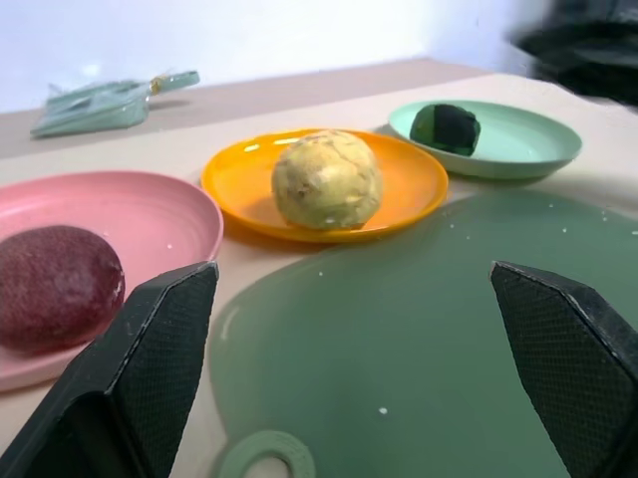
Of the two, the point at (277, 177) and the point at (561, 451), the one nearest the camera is the point at (561, 451).
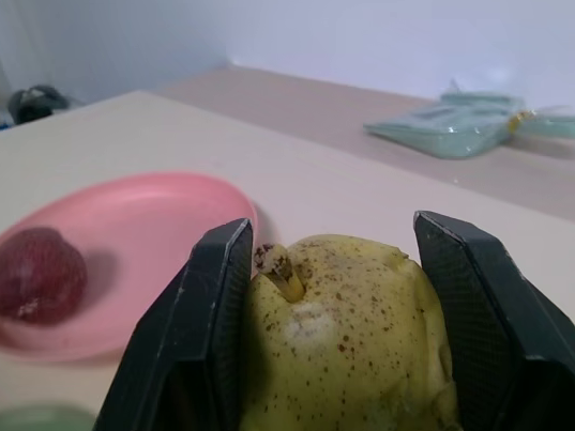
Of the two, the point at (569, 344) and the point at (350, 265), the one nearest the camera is the point at (569, 344).
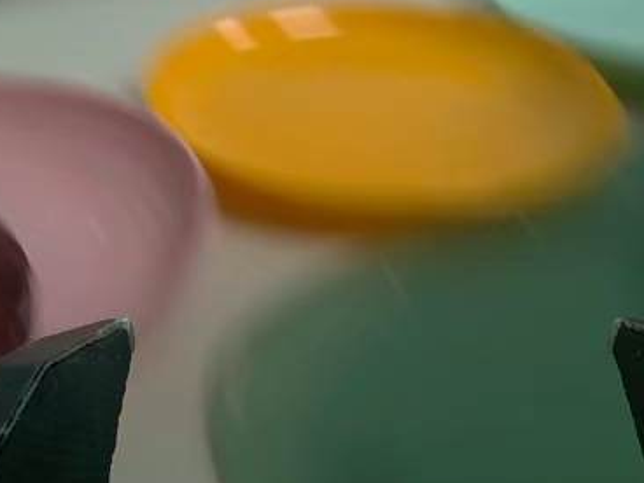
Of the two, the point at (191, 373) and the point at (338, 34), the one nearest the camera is the point at (191, 373).
